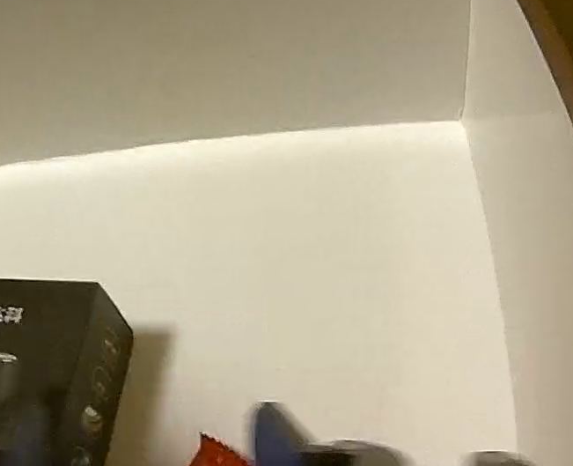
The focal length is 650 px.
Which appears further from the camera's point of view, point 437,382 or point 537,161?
point 437,382

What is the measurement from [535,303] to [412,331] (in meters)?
0.058

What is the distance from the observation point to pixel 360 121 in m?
0.302

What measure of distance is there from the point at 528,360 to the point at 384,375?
5.6 cm

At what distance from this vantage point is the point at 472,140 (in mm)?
287

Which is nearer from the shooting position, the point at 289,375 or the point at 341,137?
the point at 289,375

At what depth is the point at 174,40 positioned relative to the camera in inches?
10.33

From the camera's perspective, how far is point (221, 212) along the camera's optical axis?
289mm

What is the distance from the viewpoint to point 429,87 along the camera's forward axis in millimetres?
285

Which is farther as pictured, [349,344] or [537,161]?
[349,344]

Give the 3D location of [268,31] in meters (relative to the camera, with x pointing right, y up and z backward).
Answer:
(-0.005, 0.082, -0.260)

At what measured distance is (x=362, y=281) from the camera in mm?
263

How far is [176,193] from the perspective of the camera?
298mm

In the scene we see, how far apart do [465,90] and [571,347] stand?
0.150 meters

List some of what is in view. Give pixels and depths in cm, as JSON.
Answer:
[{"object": "FLYCO box", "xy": [92, 405], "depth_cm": 21.5}]

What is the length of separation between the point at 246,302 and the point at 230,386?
0.036 metres

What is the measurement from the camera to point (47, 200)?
30.4cm

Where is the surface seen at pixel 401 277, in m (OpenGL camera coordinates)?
(0.047, -0.018, -0.262)
